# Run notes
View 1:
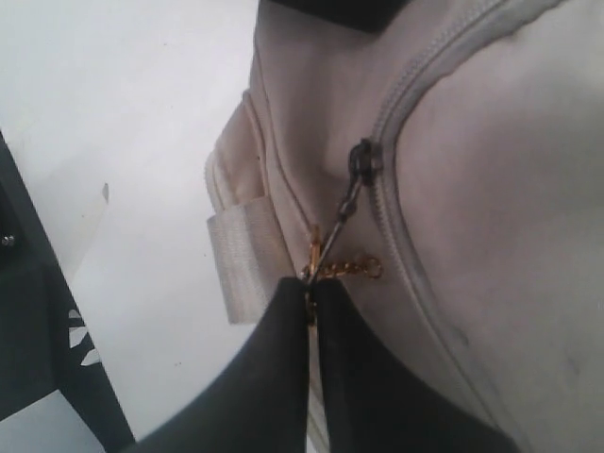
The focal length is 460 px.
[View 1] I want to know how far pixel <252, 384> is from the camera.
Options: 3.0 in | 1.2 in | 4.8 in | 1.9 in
3.0 in
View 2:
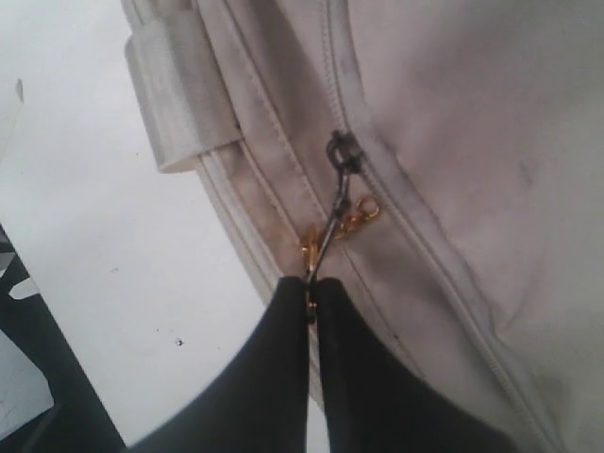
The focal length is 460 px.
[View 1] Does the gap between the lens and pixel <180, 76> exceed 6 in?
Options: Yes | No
Yes
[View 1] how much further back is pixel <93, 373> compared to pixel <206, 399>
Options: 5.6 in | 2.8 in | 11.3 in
11.3 in
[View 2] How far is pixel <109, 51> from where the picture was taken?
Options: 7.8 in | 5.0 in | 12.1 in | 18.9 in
12.1 in
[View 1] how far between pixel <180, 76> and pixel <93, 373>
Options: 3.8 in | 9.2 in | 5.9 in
9.2 in
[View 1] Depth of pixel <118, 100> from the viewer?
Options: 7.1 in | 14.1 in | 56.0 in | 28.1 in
14.1 in
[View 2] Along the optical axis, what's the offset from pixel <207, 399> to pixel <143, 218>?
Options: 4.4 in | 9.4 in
9.4 in
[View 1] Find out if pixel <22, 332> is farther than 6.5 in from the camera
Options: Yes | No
Yes
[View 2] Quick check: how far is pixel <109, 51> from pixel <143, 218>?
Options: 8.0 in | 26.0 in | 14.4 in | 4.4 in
4.4 in
